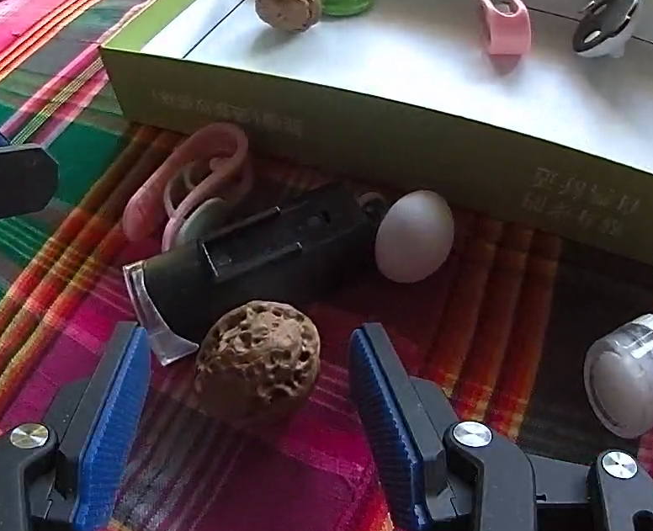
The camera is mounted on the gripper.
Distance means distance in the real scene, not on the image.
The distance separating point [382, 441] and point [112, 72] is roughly 15.6 cm.
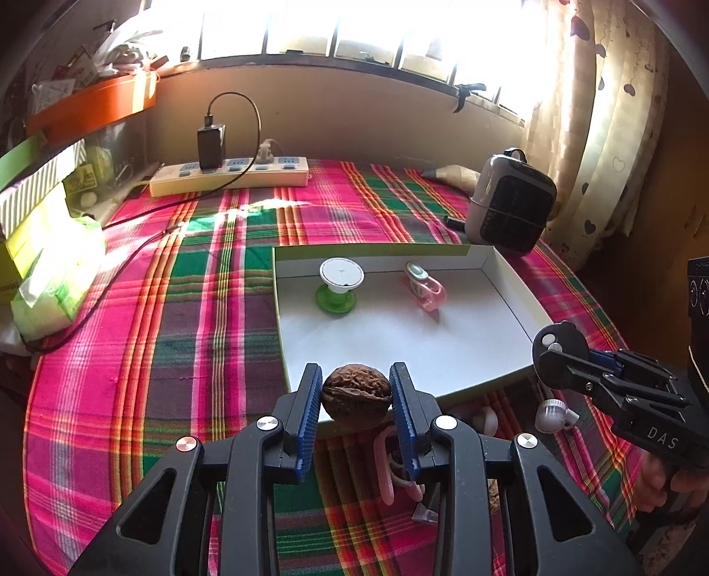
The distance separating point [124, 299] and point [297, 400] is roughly 21.9 cm.
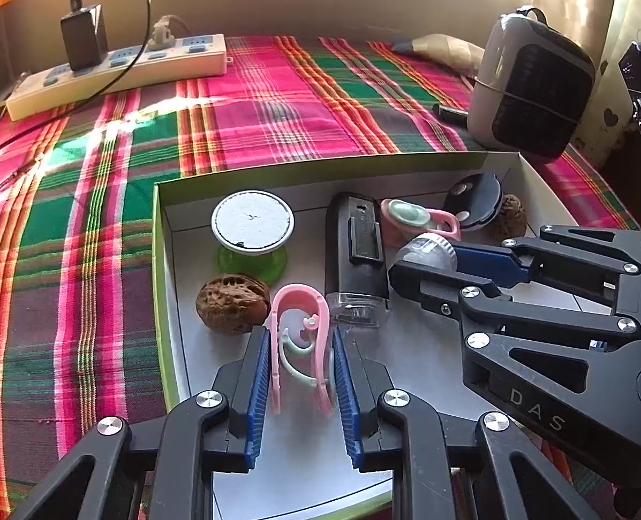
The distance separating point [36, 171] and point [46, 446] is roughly 20.0 cm.
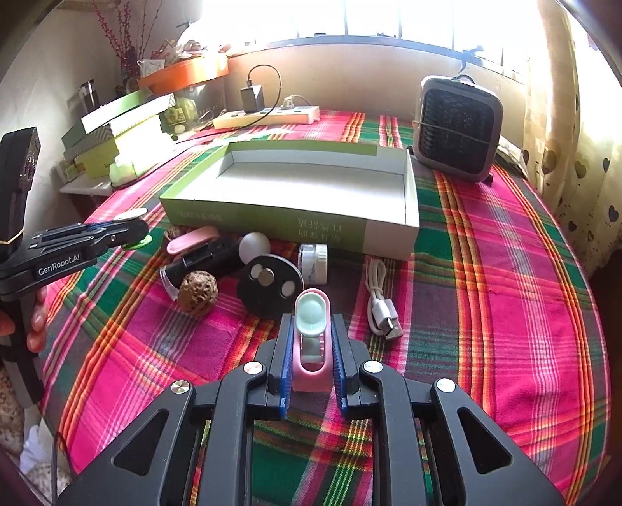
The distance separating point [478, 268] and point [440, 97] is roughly 21.1 cm.
